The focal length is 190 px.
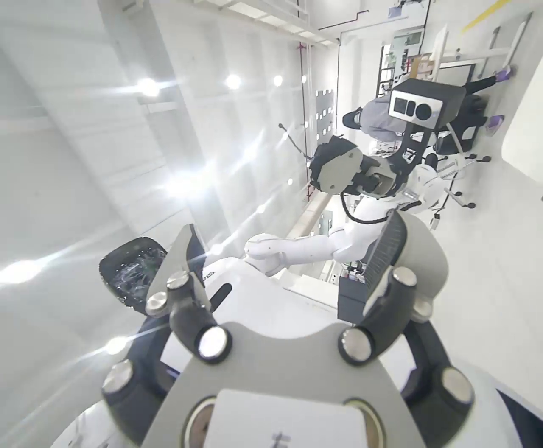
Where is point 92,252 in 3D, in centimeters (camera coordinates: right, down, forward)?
(-267.9, 58.5, 259.8)

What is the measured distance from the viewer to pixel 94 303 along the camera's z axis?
273.9 cm

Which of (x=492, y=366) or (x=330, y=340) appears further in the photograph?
(x=492, y=366)

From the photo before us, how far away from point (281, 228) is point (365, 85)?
5.23 metres

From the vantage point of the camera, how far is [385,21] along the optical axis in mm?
4731

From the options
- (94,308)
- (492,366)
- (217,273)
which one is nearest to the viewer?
(217,273)

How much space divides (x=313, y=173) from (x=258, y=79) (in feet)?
18.91

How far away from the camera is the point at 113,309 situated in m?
3.00

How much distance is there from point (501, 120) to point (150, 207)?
14.480 feet

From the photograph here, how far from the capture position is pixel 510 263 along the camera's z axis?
1.34 metres

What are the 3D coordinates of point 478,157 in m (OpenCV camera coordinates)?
(2.044, -0.558, 2.030)

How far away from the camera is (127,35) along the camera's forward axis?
2.63 meters

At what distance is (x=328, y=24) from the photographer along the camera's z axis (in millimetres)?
5567

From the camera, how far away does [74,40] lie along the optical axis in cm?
194.7

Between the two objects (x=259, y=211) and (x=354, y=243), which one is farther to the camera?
(x=259, y=211)

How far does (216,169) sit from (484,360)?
14.135ft

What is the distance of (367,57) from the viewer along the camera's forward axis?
5472 millimetres
